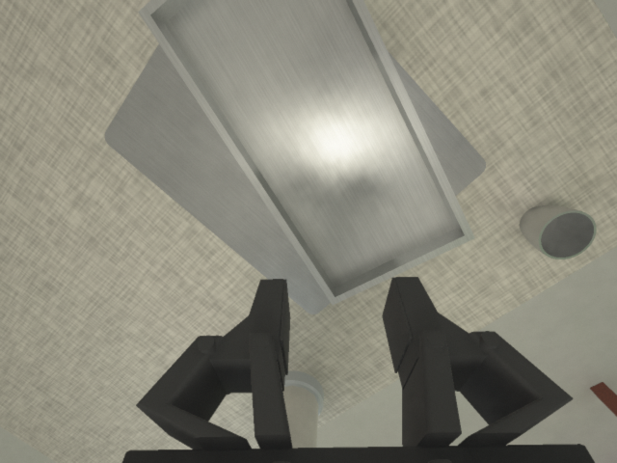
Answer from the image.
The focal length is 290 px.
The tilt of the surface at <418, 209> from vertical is 90 deg.
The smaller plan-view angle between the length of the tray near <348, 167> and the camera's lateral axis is 58 deg.
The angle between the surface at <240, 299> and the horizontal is 0 deg.
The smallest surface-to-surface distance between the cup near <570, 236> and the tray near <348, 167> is 2.2 in.
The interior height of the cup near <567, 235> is 1.7 in.
